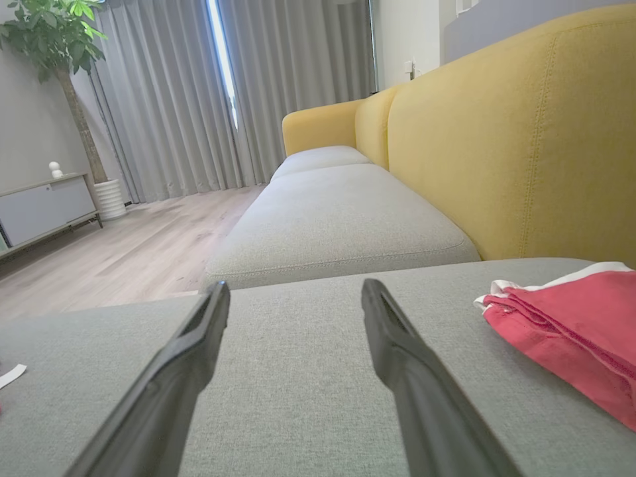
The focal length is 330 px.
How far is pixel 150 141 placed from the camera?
3.541m

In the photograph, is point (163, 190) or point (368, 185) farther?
point (163, 190)

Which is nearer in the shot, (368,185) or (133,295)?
(368,185)

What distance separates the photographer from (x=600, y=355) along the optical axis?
0.204 meters

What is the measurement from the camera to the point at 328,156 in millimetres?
2043

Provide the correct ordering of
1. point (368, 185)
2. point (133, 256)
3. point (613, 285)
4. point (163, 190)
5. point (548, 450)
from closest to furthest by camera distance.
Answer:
point (548, 450)
point (613, 285)
point (368, 185)
point (133, 256)
point (163, 190)

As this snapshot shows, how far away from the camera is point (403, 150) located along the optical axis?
4.163 feet

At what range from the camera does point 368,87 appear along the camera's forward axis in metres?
3.407

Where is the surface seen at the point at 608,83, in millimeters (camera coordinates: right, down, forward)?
(397, -211, 477)

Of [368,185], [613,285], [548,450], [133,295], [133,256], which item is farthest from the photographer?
[133,256]

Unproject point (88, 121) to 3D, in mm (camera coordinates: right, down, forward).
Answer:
(-2317, -1188, 3185)

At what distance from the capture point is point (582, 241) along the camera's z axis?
0.548m

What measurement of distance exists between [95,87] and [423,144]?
3784mm

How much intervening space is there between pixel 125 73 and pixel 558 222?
4.027m

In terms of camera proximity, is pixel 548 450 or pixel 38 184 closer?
pixel 548 450

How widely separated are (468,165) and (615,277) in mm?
457

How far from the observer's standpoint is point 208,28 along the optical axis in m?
3.226

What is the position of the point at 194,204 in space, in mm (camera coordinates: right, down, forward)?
(-1218, -336, 3169)

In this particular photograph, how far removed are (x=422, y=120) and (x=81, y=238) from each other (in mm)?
2696

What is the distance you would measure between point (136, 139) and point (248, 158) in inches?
49.69

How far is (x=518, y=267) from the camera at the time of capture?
440mm

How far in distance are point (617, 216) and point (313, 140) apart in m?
2.408

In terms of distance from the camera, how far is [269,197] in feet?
3.593
